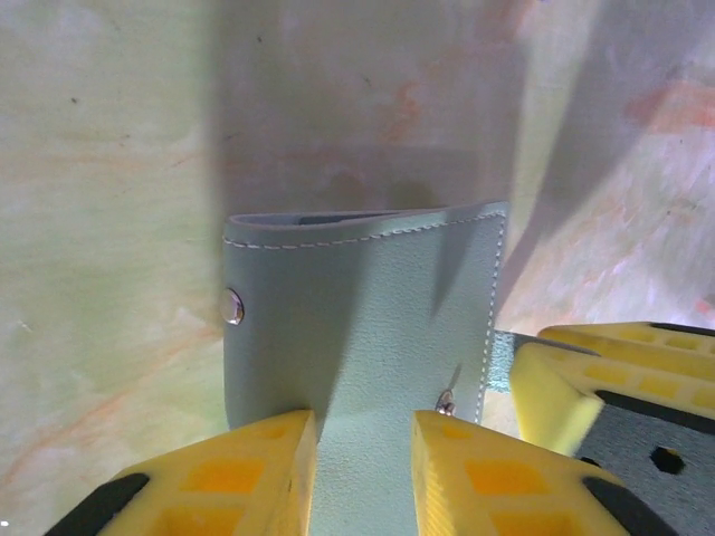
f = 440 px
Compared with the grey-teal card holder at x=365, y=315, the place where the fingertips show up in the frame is lower.
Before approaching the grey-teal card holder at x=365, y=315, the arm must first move 0.1 cm to the right and 1.9 cm up.
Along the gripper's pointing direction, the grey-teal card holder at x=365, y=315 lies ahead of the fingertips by 0.6 cm.
